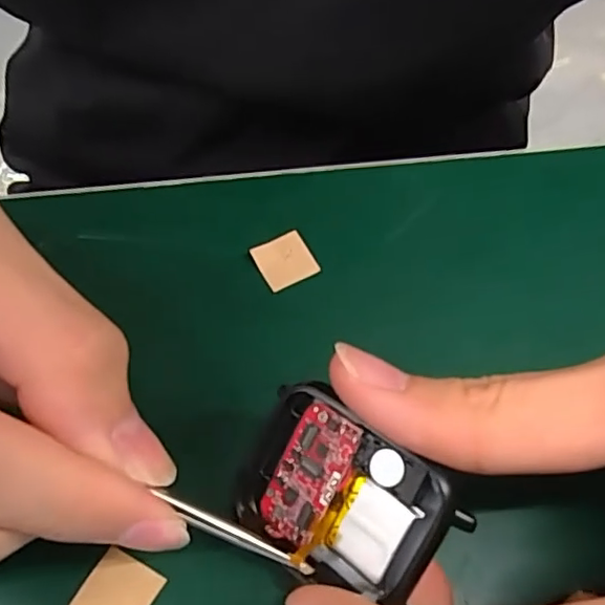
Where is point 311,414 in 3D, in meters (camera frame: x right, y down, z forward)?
(0.002, 0.024, 0.126)

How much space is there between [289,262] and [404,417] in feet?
0.26

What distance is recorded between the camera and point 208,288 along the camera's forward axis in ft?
0.55

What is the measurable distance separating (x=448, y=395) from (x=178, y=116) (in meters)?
0.28

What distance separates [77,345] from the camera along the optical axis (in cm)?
10.8

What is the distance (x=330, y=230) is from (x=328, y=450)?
0.08 metres

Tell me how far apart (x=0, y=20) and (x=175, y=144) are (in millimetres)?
415

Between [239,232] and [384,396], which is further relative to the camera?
[239,232]

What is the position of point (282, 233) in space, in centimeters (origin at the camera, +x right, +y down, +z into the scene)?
(-0.6, -2.0, 17.8)

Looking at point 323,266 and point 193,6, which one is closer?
point 323,266

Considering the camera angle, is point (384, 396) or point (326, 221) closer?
point (384, 396)

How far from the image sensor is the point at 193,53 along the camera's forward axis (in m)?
0.32

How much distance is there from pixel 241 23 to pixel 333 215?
16.8 centimetres

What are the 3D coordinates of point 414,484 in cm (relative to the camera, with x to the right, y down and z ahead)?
(2.1, 3.4, 10.9)

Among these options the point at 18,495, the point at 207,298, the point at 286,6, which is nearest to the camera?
the point at 18,495

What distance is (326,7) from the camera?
28.9cm

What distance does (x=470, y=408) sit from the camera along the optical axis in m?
0.10

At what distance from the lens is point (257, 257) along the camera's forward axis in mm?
174

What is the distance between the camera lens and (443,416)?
0.342 feet

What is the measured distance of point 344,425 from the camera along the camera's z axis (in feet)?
0.40

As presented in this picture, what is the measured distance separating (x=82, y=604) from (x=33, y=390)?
53 mm

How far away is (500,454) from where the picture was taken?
0.333 ft

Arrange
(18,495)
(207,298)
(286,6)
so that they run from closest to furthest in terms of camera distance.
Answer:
1. (18,495)
2. (207,298)
3. (286,6)
